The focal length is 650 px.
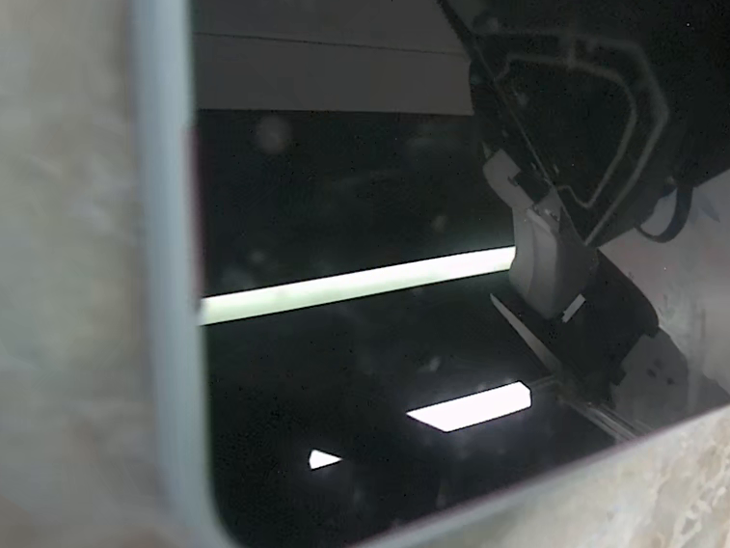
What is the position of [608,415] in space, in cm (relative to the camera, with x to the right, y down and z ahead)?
(3.9, 2.2, 9.9)

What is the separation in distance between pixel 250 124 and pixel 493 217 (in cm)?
3.1

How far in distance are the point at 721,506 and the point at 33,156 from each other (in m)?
0.139

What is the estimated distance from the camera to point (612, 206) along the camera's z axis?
9.1 cm

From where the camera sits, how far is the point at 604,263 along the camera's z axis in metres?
0.093

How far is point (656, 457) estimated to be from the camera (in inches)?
4.66

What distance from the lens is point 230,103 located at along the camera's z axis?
0.070m

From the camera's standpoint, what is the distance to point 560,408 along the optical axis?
0.301 feet

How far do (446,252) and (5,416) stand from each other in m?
0.044

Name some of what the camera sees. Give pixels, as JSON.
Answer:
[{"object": "pale grey case", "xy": [160, 162]}, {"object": "phone", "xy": [461, 162]}]

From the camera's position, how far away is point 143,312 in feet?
0.243

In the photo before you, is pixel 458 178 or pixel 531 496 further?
pixel 531 496

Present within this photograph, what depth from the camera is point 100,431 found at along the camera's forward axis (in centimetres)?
7.5

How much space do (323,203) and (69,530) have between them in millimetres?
38

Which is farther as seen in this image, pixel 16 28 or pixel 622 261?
pixel 622 261

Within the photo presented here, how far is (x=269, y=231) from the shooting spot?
72 mm

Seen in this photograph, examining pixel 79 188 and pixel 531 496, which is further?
pixel 531 496

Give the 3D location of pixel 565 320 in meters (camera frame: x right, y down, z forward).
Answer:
(0.029, 0.007, 0.091)
